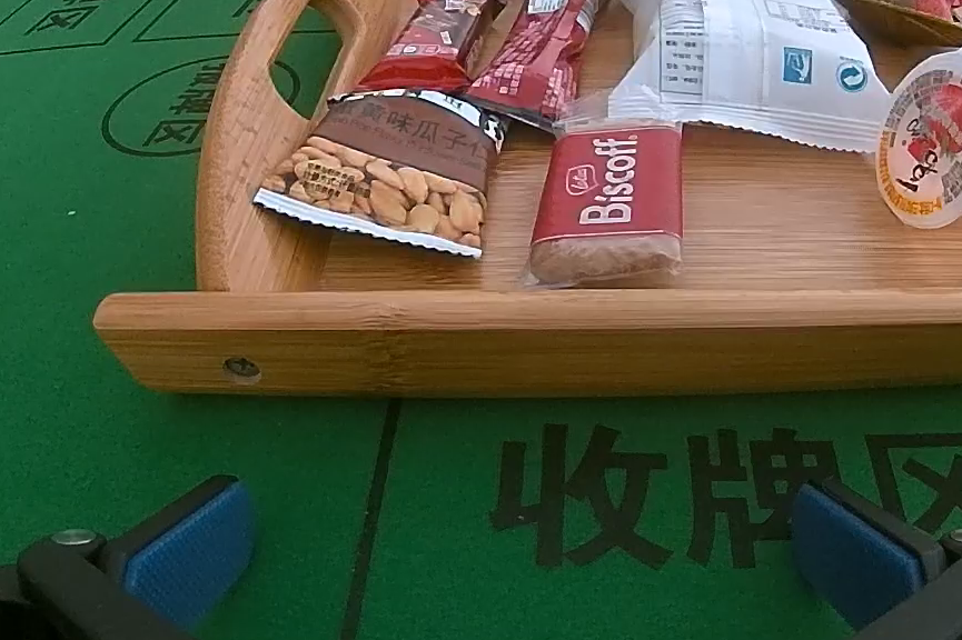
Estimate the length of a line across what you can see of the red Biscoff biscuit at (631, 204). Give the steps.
True size: about 3.5 cm
Edge pixels: (540, 206), (682, 204)
Size in pixels = sqrt((682 - 540)^2 + (206 - 204)^2) = 142 px
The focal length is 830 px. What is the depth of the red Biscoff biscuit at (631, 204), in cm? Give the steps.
Distance from the camera = focal length * true size / size in pixels = 830 * 3.5 / 142 = 20.5 cm
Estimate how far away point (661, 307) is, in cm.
16.5
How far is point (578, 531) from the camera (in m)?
0.160
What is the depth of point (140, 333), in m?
0.162
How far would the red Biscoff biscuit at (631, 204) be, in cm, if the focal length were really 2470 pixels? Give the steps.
Distance from the camera = focal length * true size / size in pixels = 2470 * 3.5 / 142 = 60.9 cm
